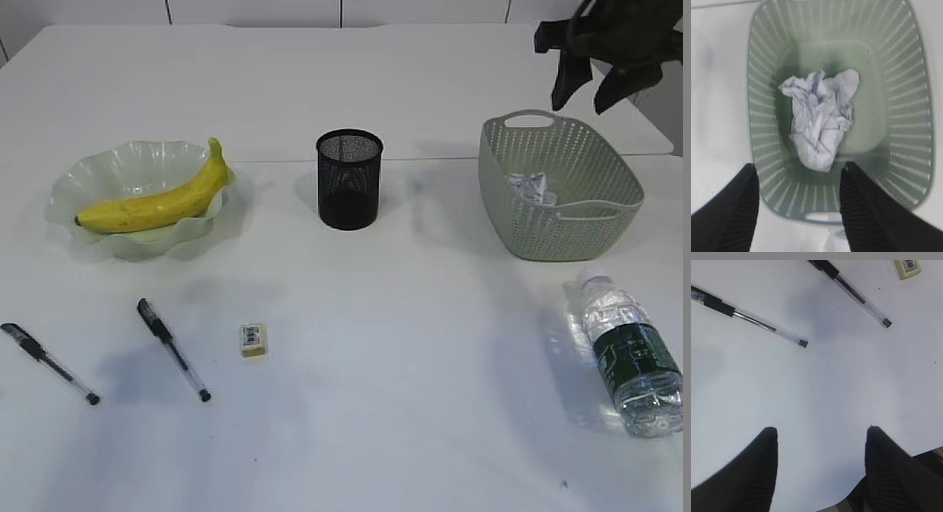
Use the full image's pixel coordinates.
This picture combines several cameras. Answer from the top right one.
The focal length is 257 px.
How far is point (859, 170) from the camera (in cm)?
10.6
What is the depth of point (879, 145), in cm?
29.8
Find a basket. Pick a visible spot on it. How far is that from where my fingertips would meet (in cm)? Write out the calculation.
Where the fingertips would meet: pixel (798, 170), depth ≈ 12.1 cm
Basket: pixel (763, 131), depth ≈ 25.9 cm
Forward = object depth - fingertip depth = 25.9 - 12.1 = 13.8 cm
Right of the fingertips ≈ -3.7 cm
Down from the fingertips ≈ -1.0 cm
Distance = √(forward² + right² + down²) = √(13.8² + (-3.7)² + (-1.0)²) = 14.3 cm
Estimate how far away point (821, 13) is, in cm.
27.5
